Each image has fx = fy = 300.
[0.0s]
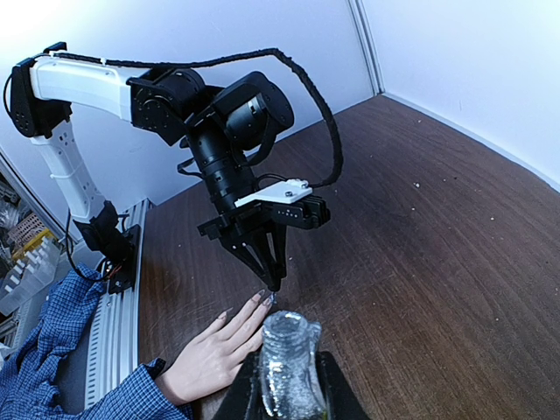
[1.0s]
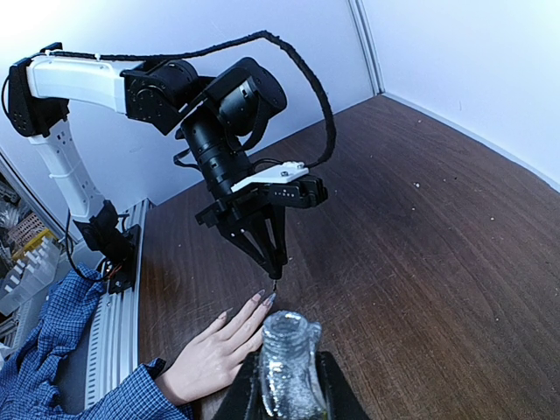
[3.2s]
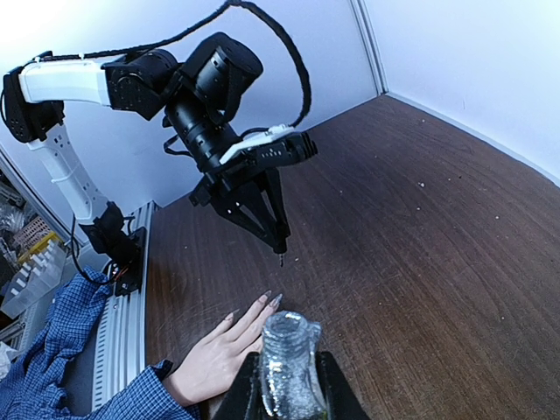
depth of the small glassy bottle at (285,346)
About 2.9 inches from the camera.
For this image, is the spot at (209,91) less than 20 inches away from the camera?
Yes
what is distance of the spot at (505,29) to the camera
I'd say 12.5 inches.
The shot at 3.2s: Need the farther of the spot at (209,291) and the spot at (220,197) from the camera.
The spot at (209,291).
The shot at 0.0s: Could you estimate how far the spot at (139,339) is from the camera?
About 16.3 inches from the camera.
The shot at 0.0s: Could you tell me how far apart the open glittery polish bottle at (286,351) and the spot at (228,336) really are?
I'd say 12.3 inches.
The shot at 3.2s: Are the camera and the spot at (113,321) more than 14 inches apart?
Yes
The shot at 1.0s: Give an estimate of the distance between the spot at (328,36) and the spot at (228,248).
Best guess: 23.0 inches.
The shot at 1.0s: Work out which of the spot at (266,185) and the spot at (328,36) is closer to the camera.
Should be the spot at (266,185).
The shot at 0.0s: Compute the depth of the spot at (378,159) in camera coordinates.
Somewhere near 21.3 inches.
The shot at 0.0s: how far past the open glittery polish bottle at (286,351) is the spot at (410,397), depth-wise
6.7 inches, approximately.
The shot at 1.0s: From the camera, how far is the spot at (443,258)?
Close to 13.6 inches.
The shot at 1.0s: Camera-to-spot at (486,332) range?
The camera is 10.1 inches from the spot at (486,332).
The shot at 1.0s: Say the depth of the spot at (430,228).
Roughly 15.3 inches.
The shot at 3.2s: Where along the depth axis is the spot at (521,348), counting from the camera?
It's 8.7 inches away.
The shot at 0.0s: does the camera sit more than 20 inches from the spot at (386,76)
Yes
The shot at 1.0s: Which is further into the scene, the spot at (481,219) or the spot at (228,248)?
The spot at (228,248) is further.
